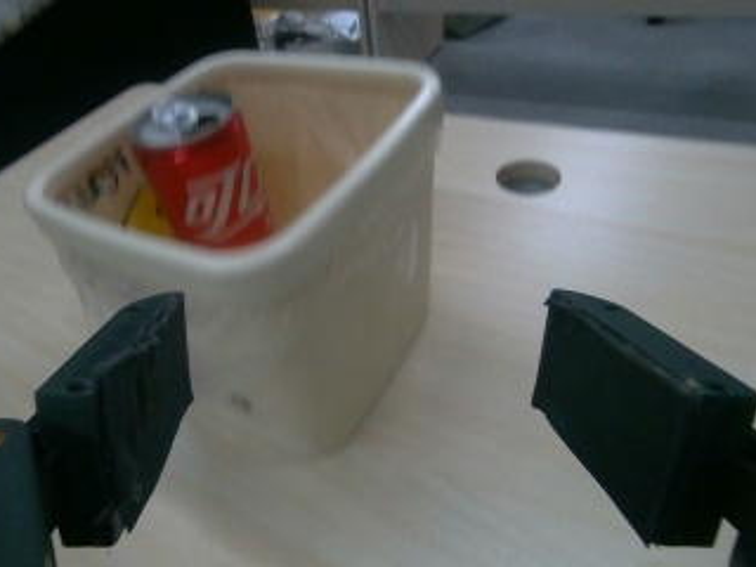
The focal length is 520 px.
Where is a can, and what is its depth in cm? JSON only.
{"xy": [206, 178], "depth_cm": 24.6}
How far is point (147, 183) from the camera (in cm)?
26.1
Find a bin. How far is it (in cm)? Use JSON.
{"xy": [383, 237], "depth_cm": 23.1}
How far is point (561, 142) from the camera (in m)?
0.446
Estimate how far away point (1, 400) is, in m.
0.348
